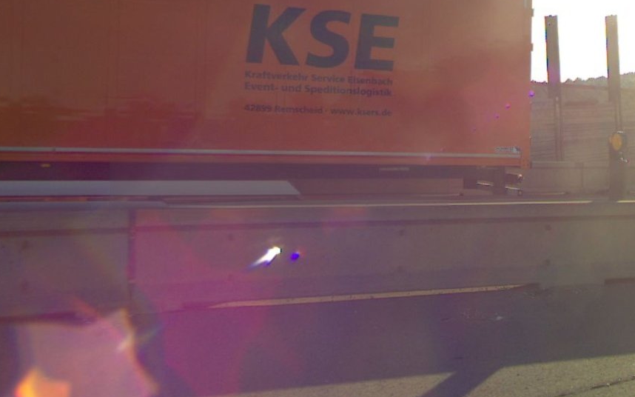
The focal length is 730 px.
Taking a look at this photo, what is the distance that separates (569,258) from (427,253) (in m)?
1.51

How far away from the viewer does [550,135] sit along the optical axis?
41.7 feet

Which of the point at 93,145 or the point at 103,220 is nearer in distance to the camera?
the point at 103,220

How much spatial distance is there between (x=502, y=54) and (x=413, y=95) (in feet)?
6.03

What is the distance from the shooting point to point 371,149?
1208 centimetres

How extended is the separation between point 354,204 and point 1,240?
275 centimetres

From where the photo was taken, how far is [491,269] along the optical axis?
686cm

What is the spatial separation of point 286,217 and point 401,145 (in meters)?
6.01

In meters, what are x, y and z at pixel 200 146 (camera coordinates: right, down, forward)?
(-1.71, -0.78, 11.52)

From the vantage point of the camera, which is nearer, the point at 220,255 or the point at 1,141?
the point at 220,255

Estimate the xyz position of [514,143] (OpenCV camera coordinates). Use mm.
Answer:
(3486, -922, 12541)

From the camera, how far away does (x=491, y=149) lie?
1252 cm

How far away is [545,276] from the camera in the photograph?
6909 millimetres

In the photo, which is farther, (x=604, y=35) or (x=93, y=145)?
(x=604, y=35)

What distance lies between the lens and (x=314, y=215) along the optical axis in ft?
21.6

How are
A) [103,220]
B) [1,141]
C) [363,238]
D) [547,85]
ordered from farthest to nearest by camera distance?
[547,85] → [1,141] → [363,238] → [103,220]

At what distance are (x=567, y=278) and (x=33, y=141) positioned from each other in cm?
768

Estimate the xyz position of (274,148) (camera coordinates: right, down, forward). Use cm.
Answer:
(-64, -76, 1172)

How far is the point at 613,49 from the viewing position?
2675 cm

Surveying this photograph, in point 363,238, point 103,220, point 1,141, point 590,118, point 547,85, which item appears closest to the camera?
point 103,220

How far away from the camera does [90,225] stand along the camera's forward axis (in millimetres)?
6273

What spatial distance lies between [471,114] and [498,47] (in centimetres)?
126

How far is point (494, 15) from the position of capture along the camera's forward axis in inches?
485
